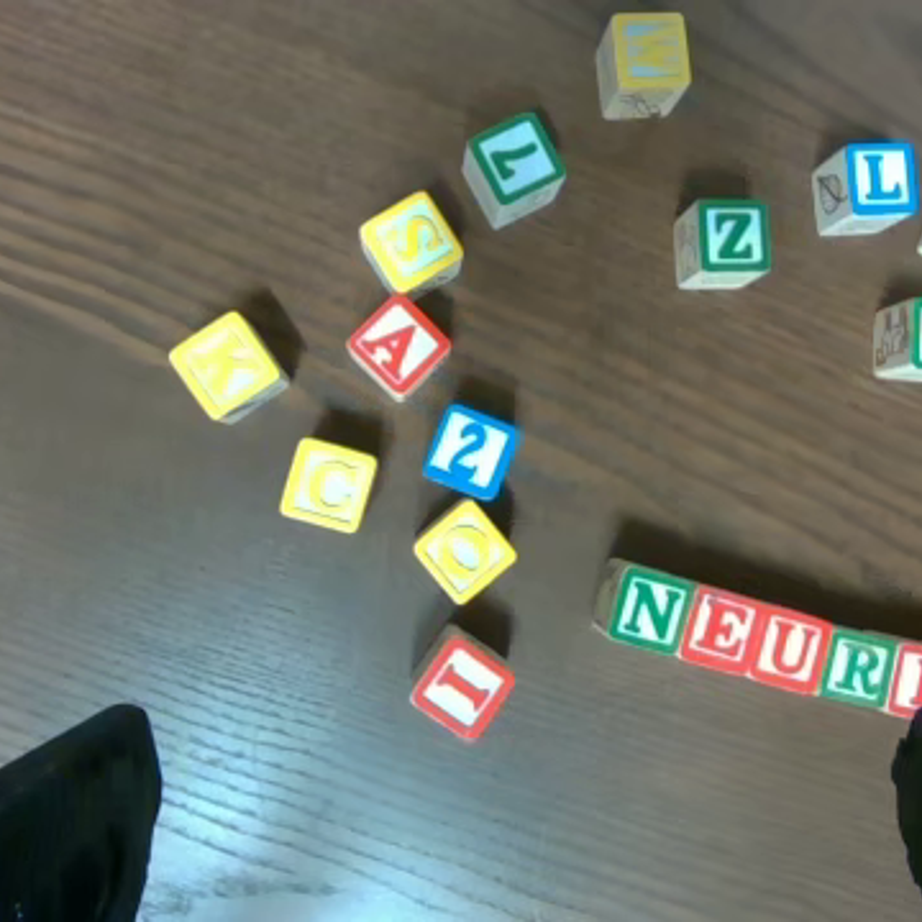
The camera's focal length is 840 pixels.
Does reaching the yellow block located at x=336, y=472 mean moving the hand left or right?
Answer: Left
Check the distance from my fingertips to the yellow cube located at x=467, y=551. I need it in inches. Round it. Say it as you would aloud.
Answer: Nine inches
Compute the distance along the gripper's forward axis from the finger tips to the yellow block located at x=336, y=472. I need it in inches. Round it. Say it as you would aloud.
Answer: Eight inches
